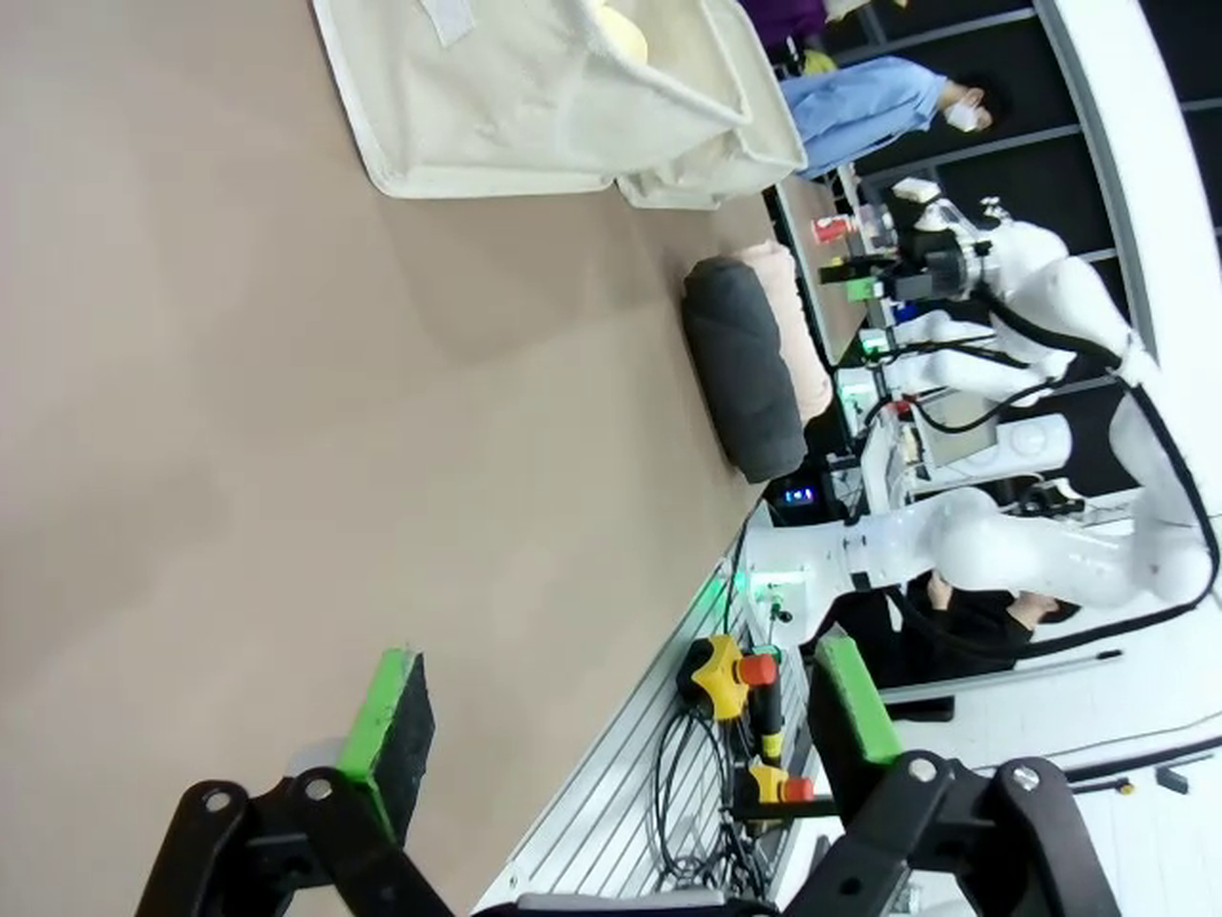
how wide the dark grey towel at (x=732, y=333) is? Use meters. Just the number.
0.076
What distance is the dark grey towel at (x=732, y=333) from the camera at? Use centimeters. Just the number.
60.2
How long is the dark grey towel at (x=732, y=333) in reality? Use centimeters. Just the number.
21.0
